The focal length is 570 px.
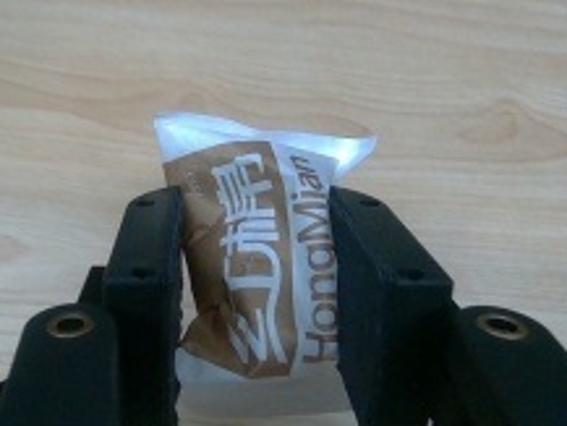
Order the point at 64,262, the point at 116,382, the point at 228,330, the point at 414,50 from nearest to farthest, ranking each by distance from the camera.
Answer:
the point at 116,382, the point at 228,330, the point at 64,262, the point at 414,50

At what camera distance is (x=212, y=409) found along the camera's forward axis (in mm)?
91

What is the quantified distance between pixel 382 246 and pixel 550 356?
24 millimetres

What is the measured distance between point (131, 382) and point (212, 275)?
0.074 ft

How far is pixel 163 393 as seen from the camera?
76 mm

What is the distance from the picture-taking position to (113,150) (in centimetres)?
17.2

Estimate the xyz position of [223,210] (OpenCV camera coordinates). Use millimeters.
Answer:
(-10, 0, 93)

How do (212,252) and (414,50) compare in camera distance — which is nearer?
(212,252)

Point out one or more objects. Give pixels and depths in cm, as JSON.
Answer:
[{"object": "small brown-and-white packet", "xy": [257, 252], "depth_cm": 9.0}]

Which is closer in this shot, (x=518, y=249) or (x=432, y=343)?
(x=432, y=343)

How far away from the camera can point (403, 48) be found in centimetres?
21.0

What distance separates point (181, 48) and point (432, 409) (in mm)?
156

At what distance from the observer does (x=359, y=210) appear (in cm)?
9.4

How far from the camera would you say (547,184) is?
0.603ft

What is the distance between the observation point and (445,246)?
6.59 inches

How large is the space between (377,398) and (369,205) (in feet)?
0.10

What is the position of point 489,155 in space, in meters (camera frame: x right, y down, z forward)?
(0.063, -0.018, 0.188)

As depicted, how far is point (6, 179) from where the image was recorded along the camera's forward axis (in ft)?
0.53
